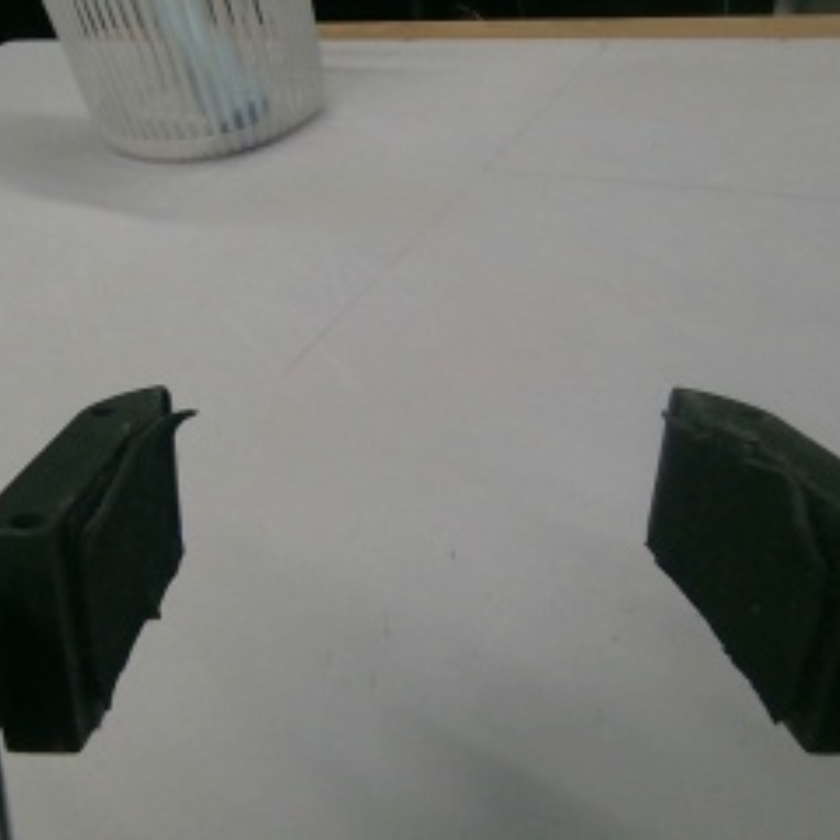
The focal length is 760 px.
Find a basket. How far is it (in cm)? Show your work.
Pixel: (190, 71)
Edges: (75, 80), (323, 80)
Size in the image = 323 - 75 = 248 px
True size ≈ 11.7 cm
Distance = focal length · true size / size in the image = 760 · 11.7 / 248 = 35.9 cm
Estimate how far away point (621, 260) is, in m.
0.235
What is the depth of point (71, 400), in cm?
23.2
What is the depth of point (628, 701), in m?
0.135
